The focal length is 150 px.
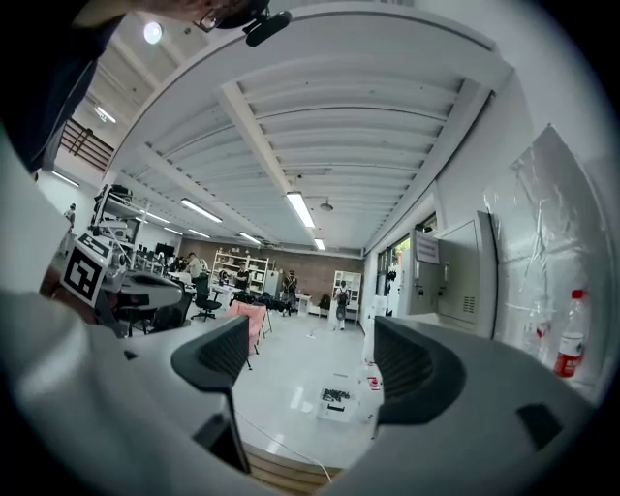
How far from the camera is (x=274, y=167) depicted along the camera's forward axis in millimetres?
1665

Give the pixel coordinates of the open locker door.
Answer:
(455, 272)

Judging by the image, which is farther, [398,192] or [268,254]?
[268,254]

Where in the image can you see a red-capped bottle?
(572, 334)

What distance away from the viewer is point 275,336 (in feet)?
9.970

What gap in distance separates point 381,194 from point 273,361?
10.607 ft

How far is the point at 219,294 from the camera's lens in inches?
138.89

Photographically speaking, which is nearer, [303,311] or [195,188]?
[195,188]

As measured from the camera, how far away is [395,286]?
3025mm

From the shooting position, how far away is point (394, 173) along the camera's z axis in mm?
1598

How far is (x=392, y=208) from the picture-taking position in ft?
7.966

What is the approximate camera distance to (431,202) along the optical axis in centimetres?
148.7

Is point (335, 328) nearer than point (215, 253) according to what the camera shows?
Yes

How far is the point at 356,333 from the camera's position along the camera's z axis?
154.94 inches

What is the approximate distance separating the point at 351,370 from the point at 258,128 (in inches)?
143.65

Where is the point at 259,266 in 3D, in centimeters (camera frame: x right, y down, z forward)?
(-189.9, 73.9, 531.5)

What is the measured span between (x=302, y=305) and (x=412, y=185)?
503.3cm

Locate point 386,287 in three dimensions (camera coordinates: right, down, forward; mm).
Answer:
(2031, 1062, 3559)

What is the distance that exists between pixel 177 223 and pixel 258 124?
537.6 cm
